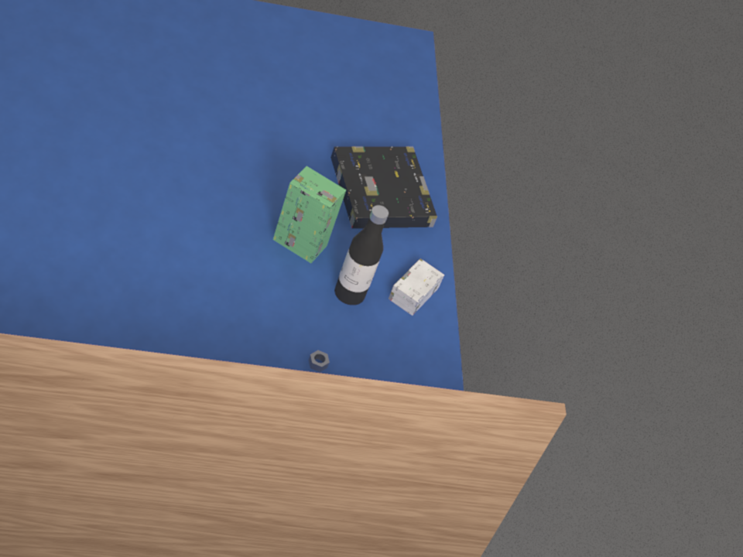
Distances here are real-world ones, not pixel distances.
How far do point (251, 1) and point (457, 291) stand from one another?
950 millimetres

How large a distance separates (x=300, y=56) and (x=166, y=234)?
61.3cm

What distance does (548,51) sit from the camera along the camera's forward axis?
14.863 ft

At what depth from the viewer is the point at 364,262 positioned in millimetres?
2729

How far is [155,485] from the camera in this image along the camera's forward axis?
2.356m

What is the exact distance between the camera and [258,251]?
2.850 m

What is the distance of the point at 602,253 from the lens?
4.034m

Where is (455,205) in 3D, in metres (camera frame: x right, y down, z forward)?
(0.224, -0.195, 4.013)

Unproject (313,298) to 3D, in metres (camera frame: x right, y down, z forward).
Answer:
(-0.109, 0.037, 2.810)

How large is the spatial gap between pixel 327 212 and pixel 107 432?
696 mm

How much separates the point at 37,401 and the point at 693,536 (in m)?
1.862

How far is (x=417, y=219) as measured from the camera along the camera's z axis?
2.972 meters

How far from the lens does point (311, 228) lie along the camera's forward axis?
2803 millimetres

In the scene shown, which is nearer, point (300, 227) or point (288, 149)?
point (300, 227)

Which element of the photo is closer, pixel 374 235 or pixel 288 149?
pixel 374 235

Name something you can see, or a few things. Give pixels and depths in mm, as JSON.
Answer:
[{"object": "nut", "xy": [316, 364], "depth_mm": 2690}]

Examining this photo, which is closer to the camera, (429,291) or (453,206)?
(429,291)

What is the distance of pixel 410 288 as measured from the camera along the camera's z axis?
2.827 m
